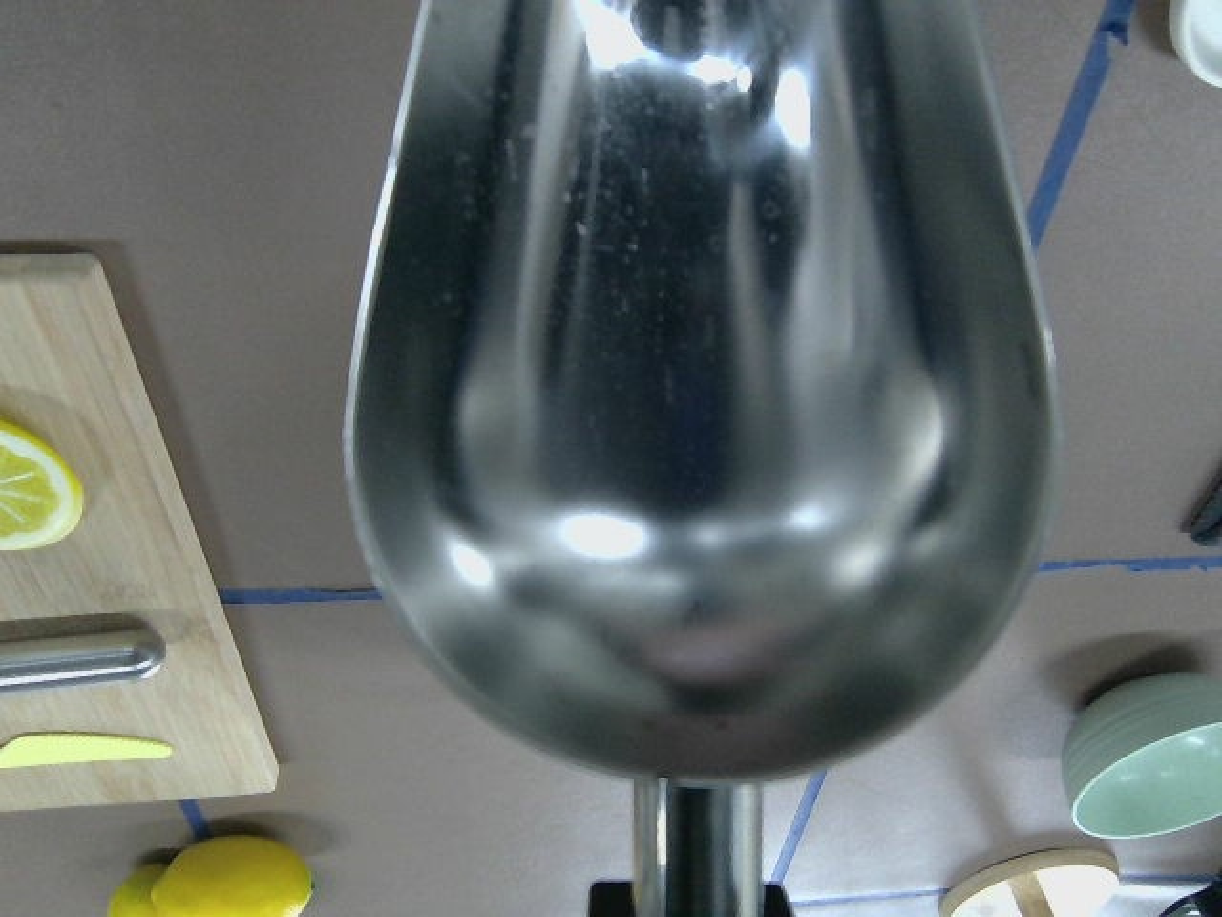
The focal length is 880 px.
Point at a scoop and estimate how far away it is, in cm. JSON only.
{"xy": [697, 430], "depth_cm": 9.6}
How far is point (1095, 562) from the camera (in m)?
0.471
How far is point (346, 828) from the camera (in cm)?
56.6
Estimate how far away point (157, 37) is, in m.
0.260
